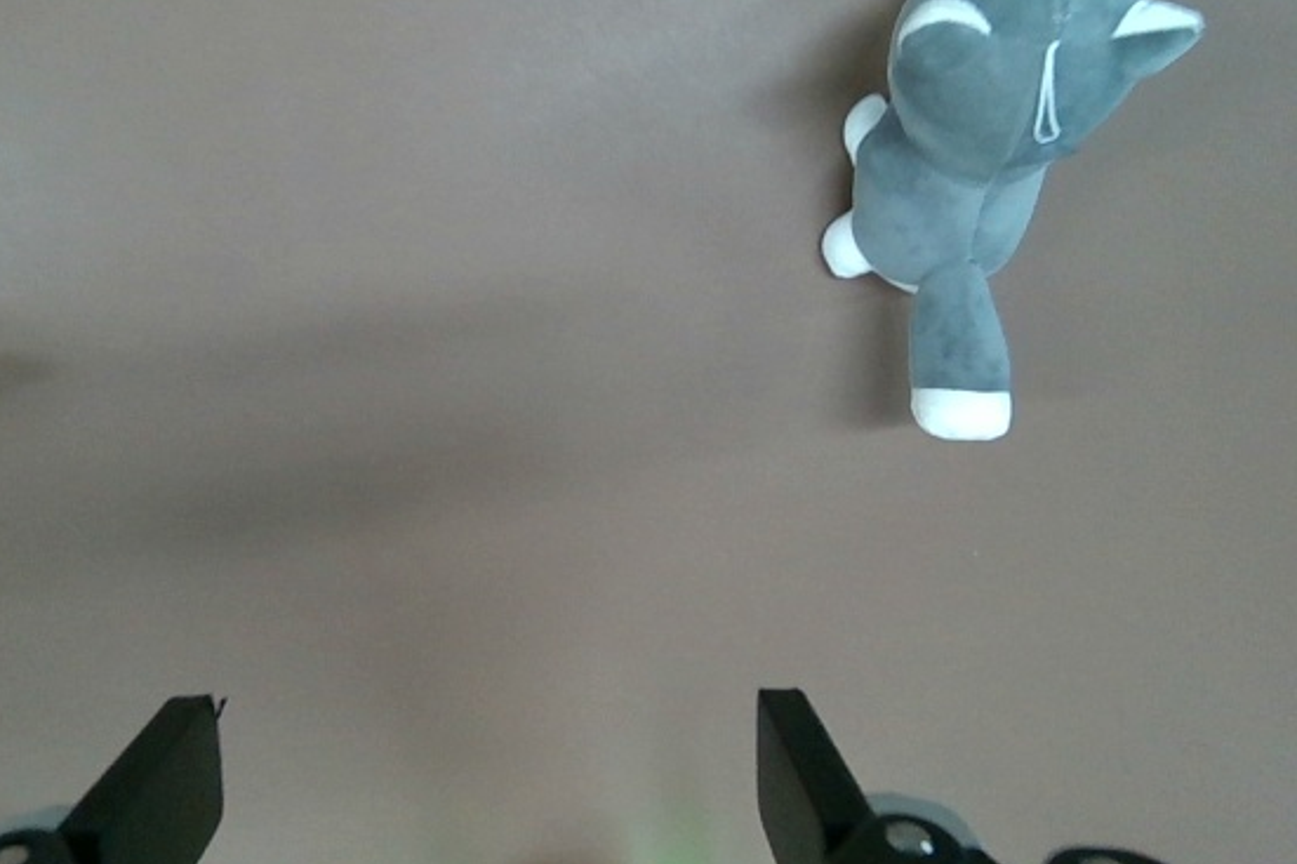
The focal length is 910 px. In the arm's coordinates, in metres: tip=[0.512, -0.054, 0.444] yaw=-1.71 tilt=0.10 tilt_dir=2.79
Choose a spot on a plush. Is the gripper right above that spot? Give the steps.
Plush: pixel (1027, 38)
Going straight down, the gripper lands at: (540, 317)
Offset right in the picture ≈ 0.230 m
Offset up in the picture ≈ 0.151 m
Picture right, in the arm's axes = (cos(yaw), sin(yaw)) = (cos(-1.71), sin(-1.71)) = (-0.139, -0.990)
Picture up, in the arm's axes = (-sin(yaw), cos(yaw)) = (0.990, -0.139)
Move = offset right * picture right + offset up * picture up = 0.230 * (-0.139, -0.990) + 0.151 * (0.990, -0.139) = (0.118, -0.249) m
Goal = tip + move = (0.512, -0.054) + (0.118, -0.249) = (0.630, -0.303) m
Length of the move = sqrt(0.118^2 + (-0.249)^2) = 0.276 m
Lined up (within 0.02 m)? 0.276 >= 0.02, so no
